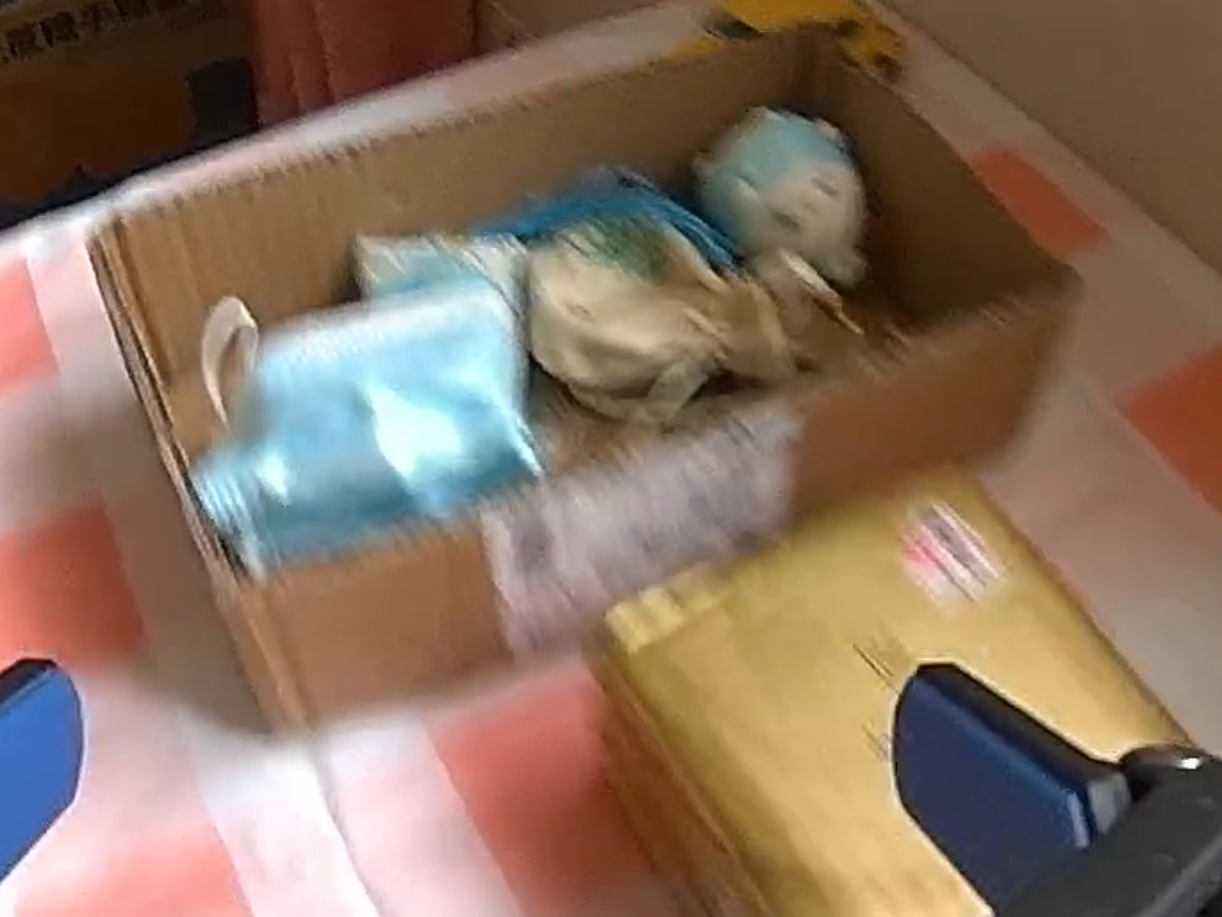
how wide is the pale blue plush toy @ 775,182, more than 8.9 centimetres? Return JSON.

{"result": false}

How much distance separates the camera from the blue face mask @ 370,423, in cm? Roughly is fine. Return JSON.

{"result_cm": 30}

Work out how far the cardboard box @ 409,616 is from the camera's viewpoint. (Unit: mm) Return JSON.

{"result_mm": 290}

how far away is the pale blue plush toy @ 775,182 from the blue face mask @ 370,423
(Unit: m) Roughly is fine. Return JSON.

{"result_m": 0.15}

